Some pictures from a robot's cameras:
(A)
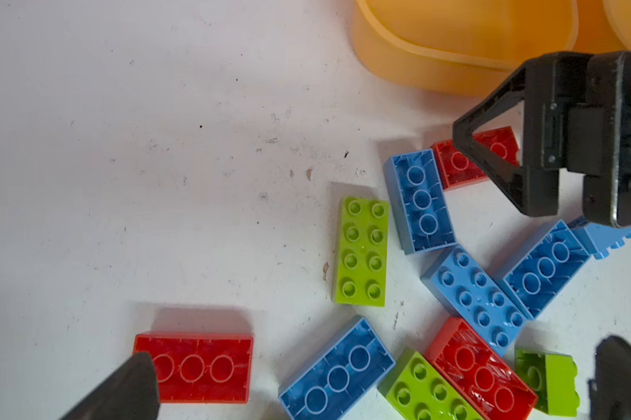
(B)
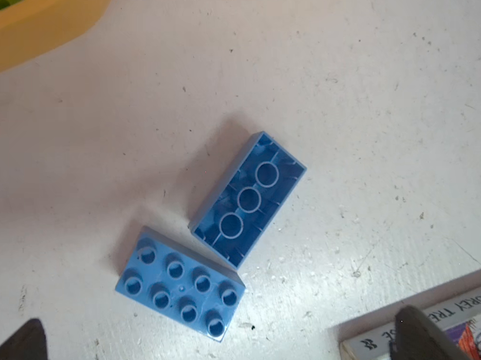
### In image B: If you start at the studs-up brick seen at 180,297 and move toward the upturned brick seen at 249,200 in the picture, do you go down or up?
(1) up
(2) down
(1)

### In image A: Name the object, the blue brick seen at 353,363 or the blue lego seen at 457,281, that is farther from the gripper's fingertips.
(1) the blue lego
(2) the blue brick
(1)

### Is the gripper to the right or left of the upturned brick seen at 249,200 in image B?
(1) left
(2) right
(1)

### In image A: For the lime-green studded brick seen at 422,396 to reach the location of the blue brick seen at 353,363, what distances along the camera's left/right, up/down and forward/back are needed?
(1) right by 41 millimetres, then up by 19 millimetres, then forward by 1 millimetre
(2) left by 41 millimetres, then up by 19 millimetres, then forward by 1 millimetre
(2)

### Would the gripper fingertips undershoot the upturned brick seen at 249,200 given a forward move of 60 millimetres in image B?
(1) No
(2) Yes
(2)

